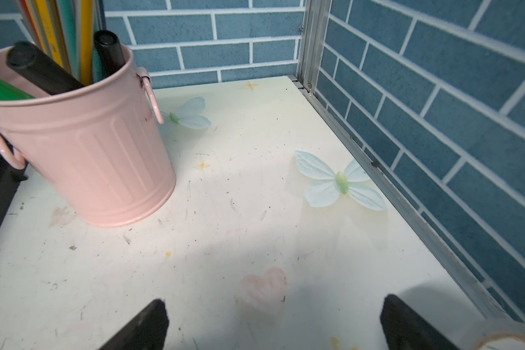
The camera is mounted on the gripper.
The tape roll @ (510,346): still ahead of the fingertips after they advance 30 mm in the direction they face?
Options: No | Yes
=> No
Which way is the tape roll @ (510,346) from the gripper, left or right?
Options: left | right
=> right
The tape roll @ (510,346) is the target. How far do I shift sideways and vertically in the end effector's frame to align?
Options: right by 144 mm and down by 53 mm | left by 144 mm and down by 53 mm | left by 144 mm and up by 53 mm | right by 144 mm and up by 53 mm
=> right by 144 mm and down by 53 mm
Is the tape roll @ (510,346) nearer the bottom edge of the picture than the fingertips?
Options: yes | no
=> yes
